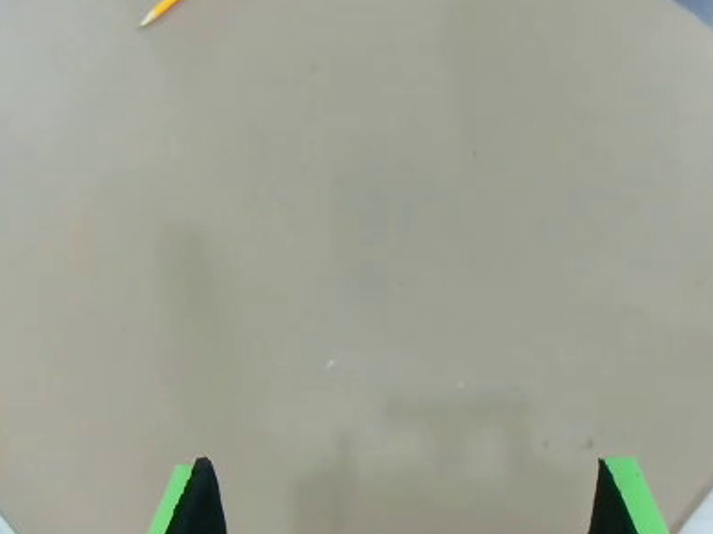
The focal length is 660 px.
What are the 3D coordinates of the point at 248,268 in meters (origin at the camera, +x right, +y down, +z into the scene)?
(-0.067, 0.001, 0.409)

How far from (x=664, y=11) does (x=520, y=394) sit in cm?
30.3

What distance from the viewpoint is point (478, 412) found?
37.3 cm

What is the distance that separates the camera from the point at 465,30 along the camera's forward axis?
1.441 ft

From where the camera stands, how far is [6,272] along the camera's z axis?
0.428 meters

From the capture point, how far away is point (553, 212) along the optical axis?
1.310 feet

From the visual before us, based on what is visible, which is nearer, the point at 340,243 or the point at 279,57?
the point at 340,243

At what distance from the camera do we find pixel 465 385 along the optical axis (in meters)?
0.378

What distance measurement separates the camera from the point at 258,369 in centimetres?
39.2

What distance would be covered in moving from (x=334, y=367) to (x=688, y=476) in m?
0.225

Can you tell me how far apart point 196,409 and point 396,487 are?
0.129 m

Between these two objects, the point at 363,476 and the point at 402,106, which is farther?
the point at 402,106

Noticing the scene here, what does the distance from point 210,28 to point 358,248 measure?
20.5cm

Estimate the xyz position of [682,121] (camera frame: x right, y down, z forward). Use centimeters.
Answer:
(22.0, -10.2, 40.7)

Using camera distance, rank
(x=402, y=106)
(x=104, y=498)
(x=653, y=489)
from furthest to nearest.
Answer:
(x=402, y=106), (x=104, y=498), (x=653, y=489)

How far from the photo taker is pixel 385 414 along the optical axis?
0.378m

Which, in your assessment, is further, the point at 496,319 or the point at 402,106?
the point at 402,106

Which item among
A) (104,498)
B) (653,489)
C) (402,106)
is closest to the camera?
(653,489)

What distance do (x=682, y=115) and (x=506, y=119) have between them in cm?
12.6

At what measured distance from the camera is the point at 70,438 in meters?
0.393

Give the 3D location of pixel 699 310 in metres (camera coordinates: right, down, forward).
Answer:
(0.213, 0.026, 0.374)

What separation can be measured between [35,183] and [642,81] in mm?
437

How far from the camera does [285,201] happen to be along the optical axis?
16.47 inches
